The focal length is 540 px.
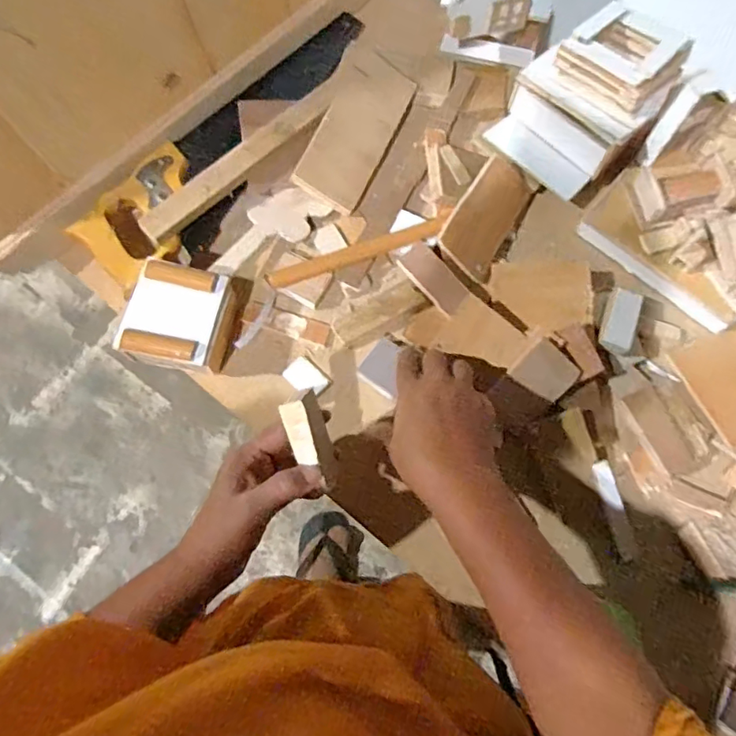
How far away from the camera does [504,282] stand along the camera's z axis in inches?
21.51

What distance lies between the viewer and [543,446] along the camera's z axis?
498mm

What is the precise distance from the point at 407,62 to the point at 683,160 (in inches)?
12.69

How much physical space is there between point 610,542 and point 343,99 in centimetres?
50.2

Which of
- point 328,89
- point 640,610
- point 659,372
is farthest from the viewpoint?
point 328,89

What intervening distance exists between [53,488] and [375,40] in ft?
4.20

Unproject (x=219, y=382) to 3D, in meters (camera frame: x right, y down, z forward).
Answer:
(-0.144, 0.012, 0.529)

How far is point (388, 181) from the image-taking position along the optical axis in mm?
581

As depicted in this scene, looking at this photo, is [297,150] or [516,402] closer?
[516,402]

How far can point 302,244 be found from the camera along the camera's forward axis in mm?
565

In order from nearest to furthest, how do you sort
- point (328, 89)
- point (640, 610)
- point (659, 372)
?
1. point (640, 610)
2. point (659, 372)
3. point (328, 89)

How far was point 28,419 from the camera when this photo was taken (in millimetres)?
1407

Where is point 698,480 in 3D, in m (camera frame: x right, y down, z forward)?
(0.297, 0.099, 0.497)

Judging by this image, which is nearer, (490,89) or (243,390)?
(243,390)

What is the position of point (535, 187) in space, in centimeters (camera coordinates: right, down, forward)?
(18.3, -19.9, 58.2)

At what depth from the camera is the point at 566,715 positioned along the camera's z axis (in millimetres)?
313

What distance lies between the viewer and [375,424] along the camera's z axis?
20.25 inches

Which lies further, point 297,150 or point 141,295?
point 297,150

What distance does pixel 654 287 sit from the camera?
0.54 metres

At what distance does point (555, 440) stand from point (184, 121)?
50.3 cm

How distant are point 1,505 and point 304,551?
0.76 m

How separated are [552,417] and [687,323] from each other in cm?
17.9

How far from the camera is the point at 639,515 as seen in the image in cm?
49.4
